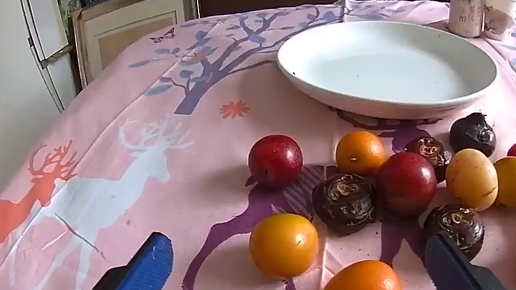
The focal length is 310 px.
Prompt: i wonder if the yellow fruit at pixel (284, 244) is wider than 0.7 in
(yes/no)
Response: yes

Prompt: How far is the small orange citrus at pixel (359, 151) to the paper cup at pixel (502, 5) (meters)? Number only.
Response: 0.437

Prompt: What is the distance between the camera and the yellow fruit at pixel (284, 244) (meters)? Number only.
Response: 0.154

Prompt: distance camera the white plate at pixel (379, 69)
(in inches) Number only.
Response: 14.0

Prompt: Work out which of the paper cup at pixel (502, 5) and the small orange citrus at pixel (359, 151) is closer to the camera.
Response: small orange citrus

